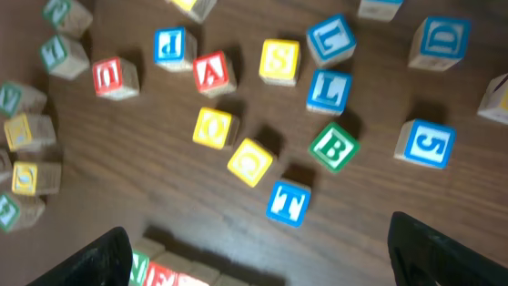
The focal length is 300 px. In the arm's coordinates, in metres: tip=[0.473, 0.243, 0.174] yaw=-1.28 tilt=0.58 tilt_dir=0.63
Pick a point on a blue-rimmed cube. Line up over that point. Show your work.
Blue-rimmed cube: at (440, 40)
Going straight down, the gripper lands at: (289, 202)
Gap right in the image ≈ 0.115 m
Gap up in the image ≈ 0.123 m
Image right, in the arm's axes = (cos(yaw), sin(yaw)) = (cos(-1.28), sin(-1.28)) = (0.287, -0.958)
Image up, in the arm's axes = (-sin(yaw), cos(yaw)) = (0.958, 0.287)
Move = gap right × image right + gap up × image up = 0.115 × (0.287, -0.958) + 0.123 × (0.958, 0.287) = (0.151, -0.075) m
Target = tip + move = (0.473, 0.243) + (0.151, -0.075) = (0.624, 0.168) m
Distance to move = √(0.151² + (-0.075)²) = 0.169 m
Lined up to begin with (within 0.02 m)? 0.169 ≥ 0.02, so no
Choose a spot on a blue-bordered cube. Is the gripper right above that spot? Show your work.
Blue-bordered cube: at (330, 36)
Going straight down, the gripper lands at: (289, 202)
Gap right in the image ≈ 0.036 m
Gap up in the image ≈ 0.133 m
Image right, in the arm's axes = (cos(yaw), sin(yaw)) = (cos(-1.28), sin(-1.28)) = (0.287, -0.958)
Image up, in the arm's axes = (-sin(yaw), cos(yaw)) = (0.958, 0.287)
Move = gap right × image right + gap up × image up = 0.036 × (0.287, -0.958) + 0.133 × (0.958, 0.287) = (0.138, 0.004) m
Target = tip + move = (0.473, 0.243) + (0.138, 0.004) = (0.611, 0.247) m
Distance to move = √(0.138² + 0.004²) = 0.138 m
Lined up (within 0.02 m)? 0.138 ≥ 0.02, so no
